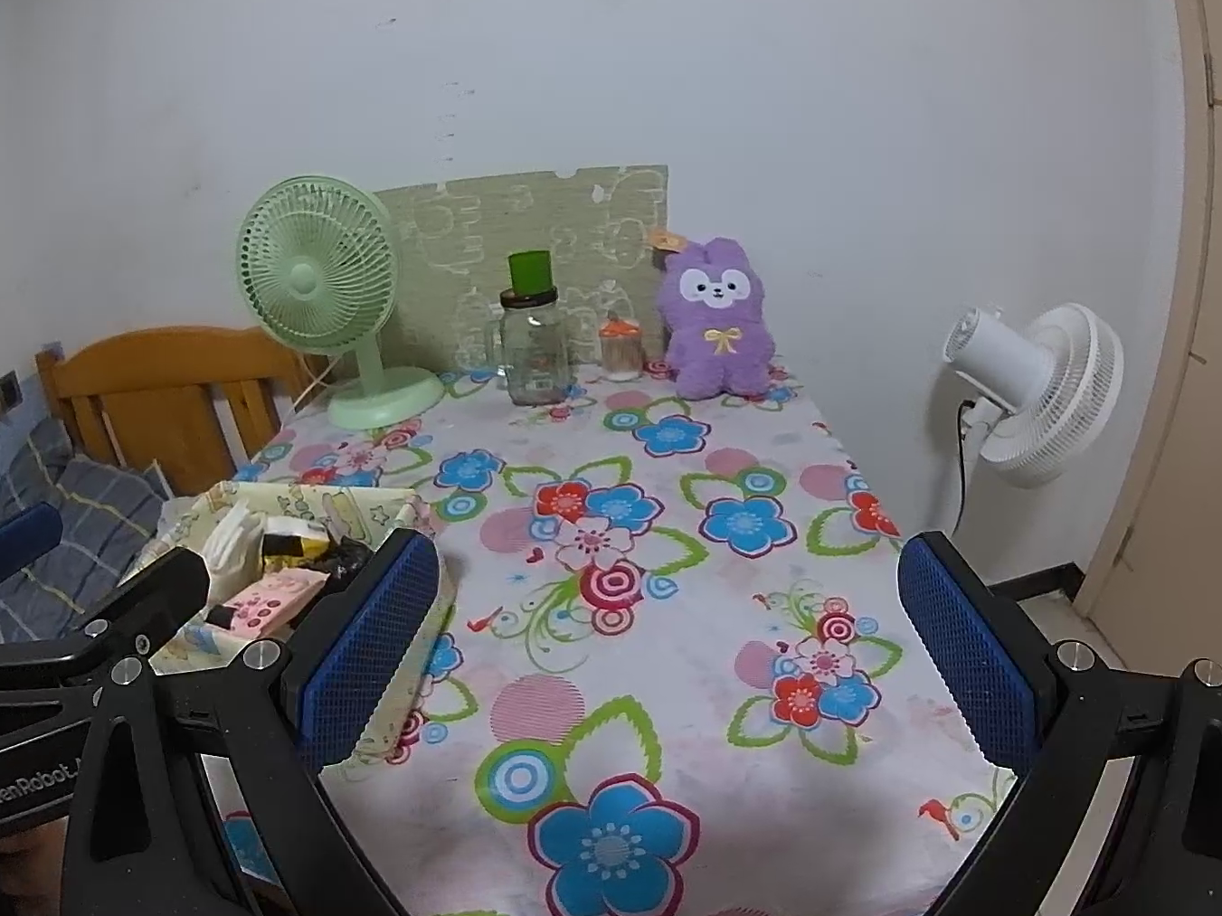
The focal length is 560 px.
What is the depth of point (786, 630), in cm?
34.0
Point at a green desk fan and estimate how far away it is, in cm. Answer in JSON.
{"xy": [317, 260], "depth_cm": 50.8}
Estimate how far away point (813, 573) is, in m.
0.389
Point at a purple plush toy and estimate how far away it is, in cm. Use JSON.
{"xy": [708, 301], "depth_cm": 68.5}
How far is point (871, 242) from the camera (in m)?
0.778
